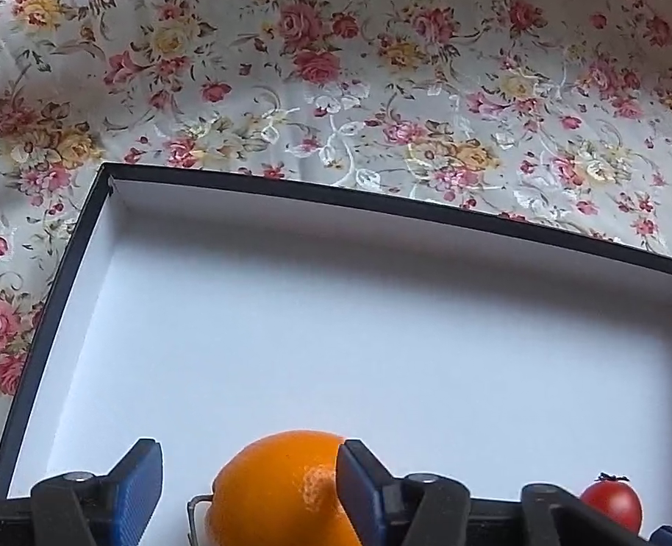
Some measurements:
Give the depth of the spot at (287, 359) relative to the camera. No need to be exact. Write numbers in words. twenty-four centimetres
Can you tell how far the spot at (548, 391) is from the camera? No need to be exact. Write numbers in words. twenty-four centimetres
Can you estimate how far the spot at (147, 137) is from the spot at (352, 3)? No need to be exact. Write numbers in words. fifteen centimetres
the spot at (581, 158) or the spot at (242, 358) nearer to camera the spot at (242, 358)
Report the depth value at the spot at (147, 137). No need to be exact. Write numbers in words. thirty-one centimetres
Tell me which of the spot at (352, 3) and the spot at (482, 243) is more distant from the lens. the spot at (352, 3)
